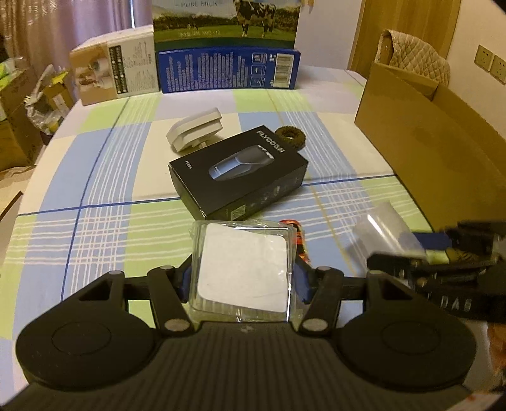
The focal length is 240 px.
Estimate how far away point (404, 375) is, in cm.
3.4
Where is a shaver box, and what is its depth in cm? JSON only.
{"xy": [227, 180], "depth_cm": 21.9}
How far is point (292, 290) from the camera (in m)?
0.123
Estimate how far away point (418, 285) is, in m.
0.107
